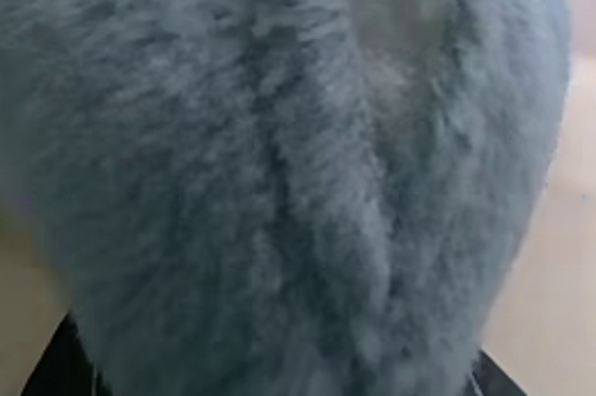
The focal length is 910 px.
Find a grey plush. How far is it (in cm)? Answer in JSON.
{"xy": [248, 184], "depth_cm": 5.6}
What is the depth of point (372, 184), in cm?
5.7
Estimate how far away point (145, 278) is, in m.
0.058
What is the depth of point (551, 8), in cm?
6.6
